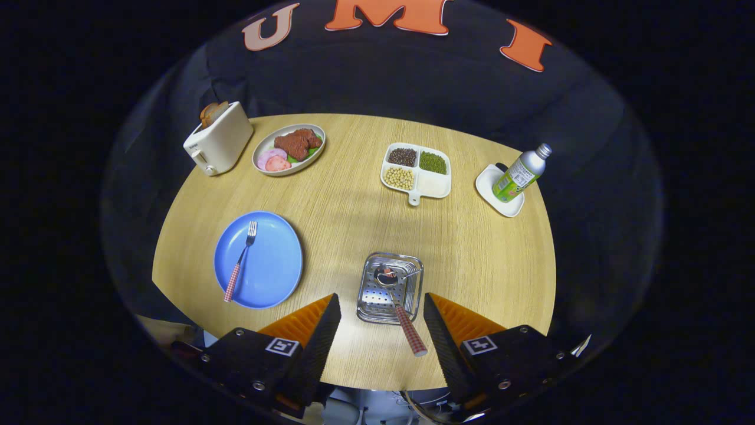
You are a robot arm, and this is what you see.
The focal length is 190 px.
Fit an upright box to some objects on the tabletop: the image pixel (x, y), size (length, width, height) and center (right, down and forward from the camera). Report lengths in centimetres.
- metal strainer tray: [374, 304]; [11.6, 9.4, 4.0]; [2.0, 13.1, 26.7] cm
- blue plate: [271, 268]; [20.5, 20.2, 1.8]; [-22.7, 9.5, 29.2] cm
- white divided dish: [426, 183]; [15.7, 14.5, 1.9]; [7.9, -8.2, 38.7] cm

